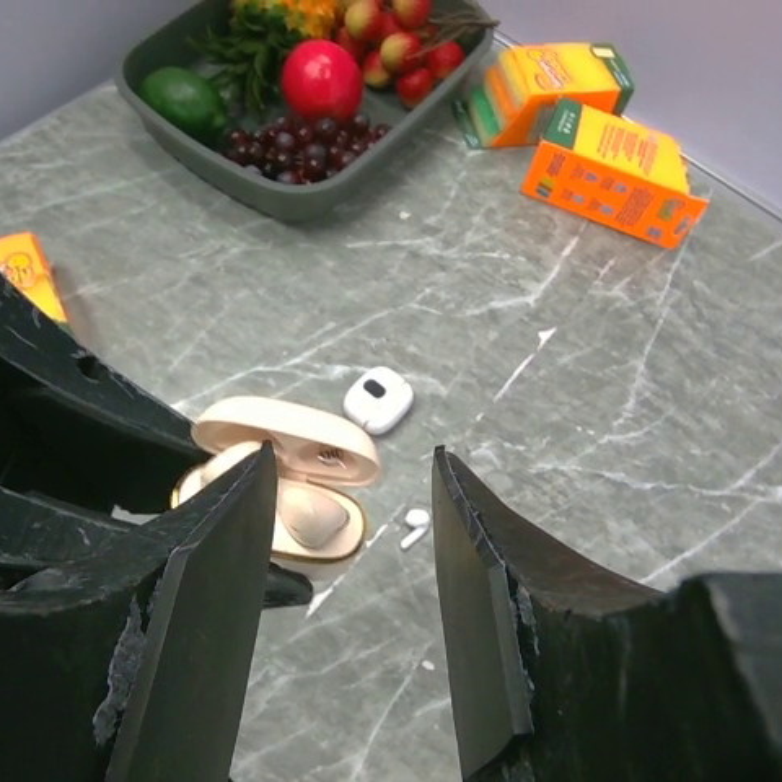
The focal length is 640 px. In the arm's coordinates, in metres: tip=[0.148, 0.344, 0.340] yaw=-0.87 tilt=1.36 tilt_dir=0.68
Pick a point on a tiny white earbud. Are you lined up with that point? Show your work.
Tiny white earbud: at (313, 517)
Where the gripper would land if lowered straight down: (345, 506)
Error right in the image: about -0.009 m
Error up in the image: about -0.004 m
Image right, in the arm's axes = (cos(yaw), sin(yaw)) = (cos(-0.87), sin(-0.87)) = (0.645, -0.764)
Image up, in the arm's axes = (-sin(yaw), cos(yaw)) = (0.764, 0.645)
Move = error right * image right + error up * image up = -0.009 * (0.645, -0.764) + (-0.004) * (0.764, 0.645) = (-0.009, 0.004) m
New position = tip + move = (0.148, 0.344) + (-0.009, 0.004) = (0.139, 0.348) m
Length of the move = sqrt((-0.009)^2 + 0.004^2) = 0.010 m
Lined up (within 0.02 m)? 0.010 < 0.02, so yes
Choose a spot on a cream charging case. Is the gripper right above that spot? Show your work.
Cream charging case: at (323, 452)
Where the gripper would land if lowered straight down: (345, 506)
Error right in the image: about -0.007 m
Error up in the image: about 0.013 m
Image right, in the arm's axes = (cos(yaw), sin(yaw)) = (cos(-0.87), sin(-0.87)) = (0.645, -0.764)
Image up, in the arm's axes = (-sin(yaw), cos(yaw)) = (0.764, 0.645)
Move = error right * image right + error up * image up = -0.007 * (0.645, -0.764) + 0.013 * (0.764, 0.645) = (0.005, 0.014) m
New position = tip + move = (0.148, 0.344) + (0.005, 0.014) = (0.153, 0.358) m
Length of the move = sqrt(0.005^2 + 0.014^2) = 0.015 m
Lined up (within 0.02 m)? 0.015 < 0.02, so yes
